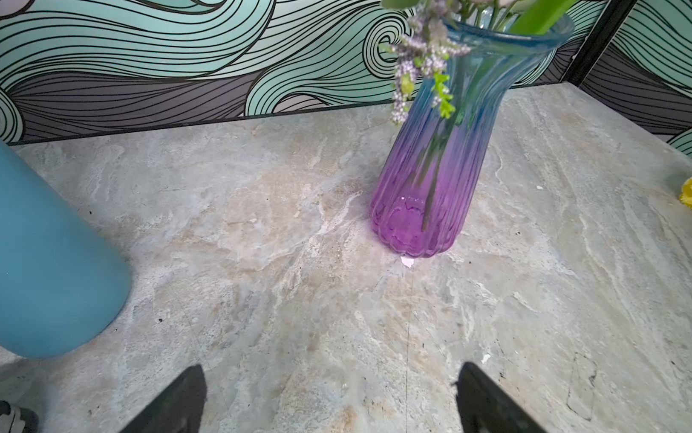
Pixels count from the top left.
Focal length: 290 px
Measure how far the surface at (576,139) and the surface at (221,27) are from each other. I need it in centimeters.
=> Approximately 62.6cm.
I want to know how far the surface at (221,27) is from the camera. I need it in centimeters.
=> Approximately 41.9cm.
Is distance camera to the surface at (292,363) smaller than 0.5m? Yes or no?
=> Yes.
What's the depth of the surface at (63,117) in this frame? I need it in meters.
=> Approximately 0.423m.
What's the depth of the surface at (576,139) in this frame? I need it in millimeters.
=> Approximately 533mm.
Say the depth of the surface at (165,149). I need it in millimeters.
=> Approximately 418mm.
